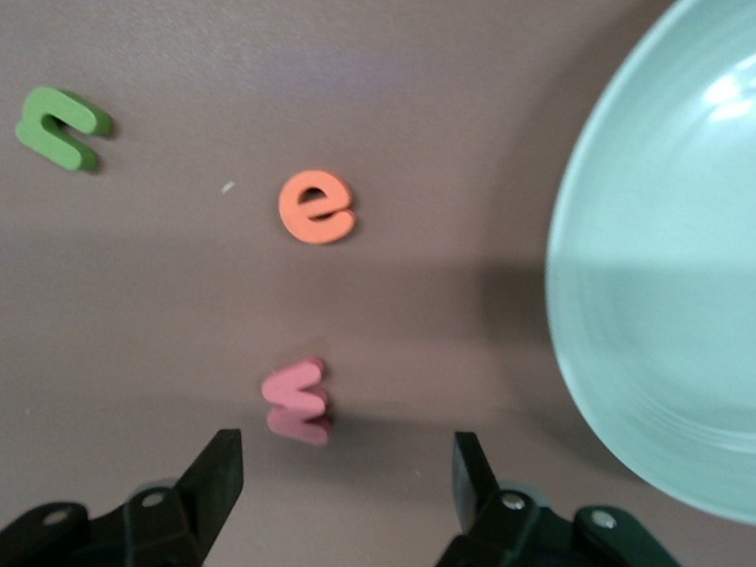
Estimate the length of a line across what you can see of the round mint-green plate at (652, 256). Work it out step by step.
True span ≈ 14.7 cm
Edge pixels: (651, 30), (651, 483)
Span in the image = 483 − 30 = 453 px
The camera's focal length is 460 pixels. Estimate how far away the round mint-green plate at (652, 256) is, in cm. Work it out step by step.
Depth = focal length × true span / span in the image = 460 × 14.7 / 453 = 14.9 cm
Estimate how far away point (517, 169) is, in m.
0.16
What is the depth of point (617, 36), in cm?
14.7
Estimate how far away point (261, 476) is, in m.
0.20
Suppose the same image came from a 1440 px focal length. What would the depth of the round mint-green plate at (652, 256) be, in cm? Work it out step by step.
Depth = focal length × true span / span in the image = 1440 × 14.7 / 453 = 46.7 cm
